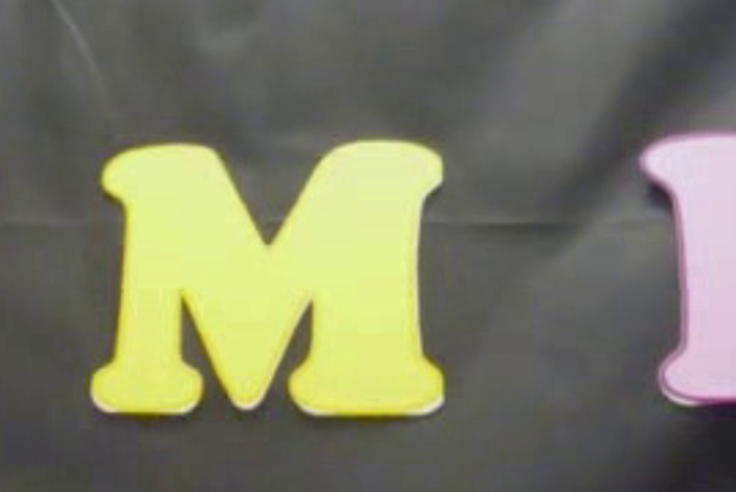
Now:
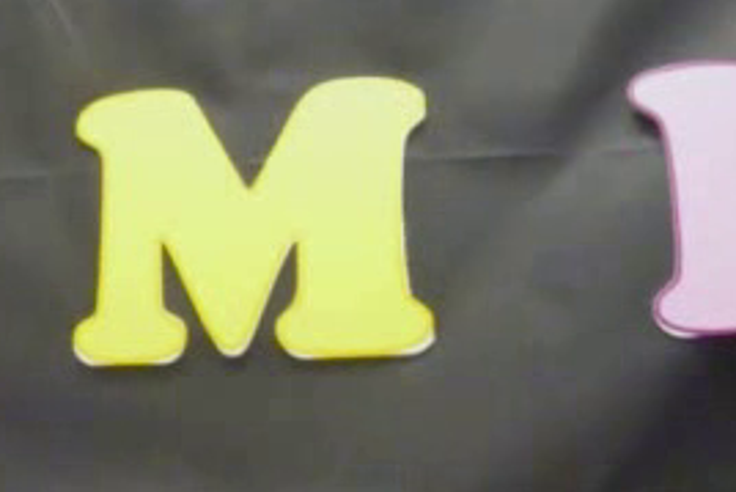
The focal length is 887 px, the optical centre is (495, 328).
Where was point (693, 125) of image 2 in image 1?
[703, 195]
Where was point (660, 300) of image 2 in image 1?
[666, 368]
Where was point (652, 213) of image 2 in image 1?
[661, 282]
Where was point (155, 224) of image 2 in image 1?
[175, 277]
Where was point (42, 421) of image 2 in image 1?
[60, 463]
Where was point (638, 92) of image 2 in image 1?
[651, 161]
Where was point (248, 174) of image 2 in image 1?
[268, 232]
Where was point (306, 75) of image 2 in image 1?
[327, 136]
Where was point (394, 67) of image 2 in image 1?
[412, 131]
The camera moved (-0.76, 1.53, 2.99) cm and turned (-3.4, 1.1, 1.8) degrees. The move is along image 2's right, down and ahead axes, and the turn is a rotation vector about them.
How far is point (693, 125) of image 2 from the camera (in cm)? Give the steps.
Match in image 1: (703, 195)
Lens distortion: too large to triangulate
Depth ≈ 83.3 cm
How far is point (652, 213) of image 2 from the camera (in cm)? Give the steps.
Match in image 1: (661, 282)
Lens distortion: too large to triangulate
Depth ≈ 83.5 cm
